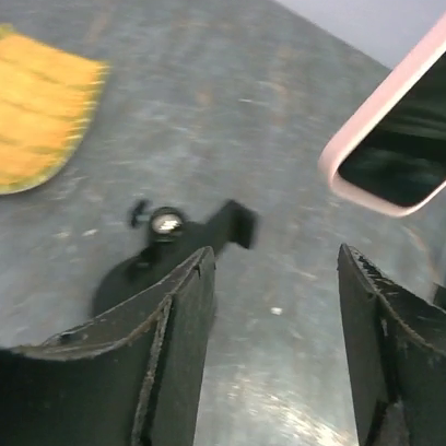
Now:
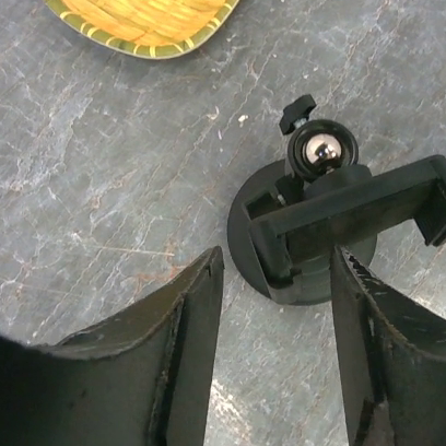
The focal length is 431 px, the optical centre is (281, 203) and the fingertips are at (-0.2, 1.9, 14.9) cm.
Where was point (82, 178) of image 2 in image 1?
out of view
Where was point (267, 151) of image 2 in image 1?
[116, 254]
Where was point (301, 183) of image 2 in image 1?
[158, 250]
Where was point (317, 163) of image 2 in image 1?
[169, 231]
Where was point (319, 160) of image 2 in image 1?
[170, 229]
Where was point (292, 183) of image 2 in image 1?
[151, 252]
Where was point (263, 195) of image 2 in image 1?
[132, 265]
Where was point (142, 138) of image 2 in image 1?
out of view
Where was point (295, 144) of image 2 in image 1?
[151, 223]
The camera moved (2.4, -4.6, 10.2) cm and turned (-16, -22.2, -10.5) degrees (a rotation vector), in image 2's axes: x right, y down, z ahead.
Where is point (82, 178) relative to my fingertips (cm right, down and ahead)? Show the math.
In image 1: out of view, so can't triangulate
Depth: about 34.3 cm
Right of the camera: about -16.0 cm
Down from the camera: about -2.0 cm
From the fingertips = (right, down, depth) - fingertips = (-16.0, -2.0, 34.3) - (-0.2, 1.9, 14.9) = (-15.8, -3.9, 19.4) cm
Would closing now pinch that exact spot? no
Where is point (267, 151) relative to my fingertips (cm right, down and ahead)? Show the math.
In image 1: (116, 254)
Lens distortion: small
With the camera's turn undone = (116, 254) rotated by (16, 22.2, 10.5) degrees = (294, 118)
Shift in y = 118 - 151 = -33 px
Pixels from centre = 118 - 203 = -85 px
Depth = (focal length * move down - pixels from centre * move ahead) / shift = (431 * (-4.6) - (-85) * 10.2) / (-33) = (-1982.6 - (-867)) / (-33) = -1115.6 / (-33) = 33.8 cm
Right of the camera = (x - centre x) * depth / focal length = (267 - 281) * 33.8 / 431 = -1.1 cm
Down from the camera = (y - centre y) * depth / focal length = (151 - 203) * 33.8 / 431 = -4.1 cm
From the fingertips = (right, down, depth) - fingertips = (-1.1, -4.1, 33.8) - (-0.2, 1.9, 14.9) = (-0.9, -6.0, 18.9) cm
Would closing now pinch that exact spot? no
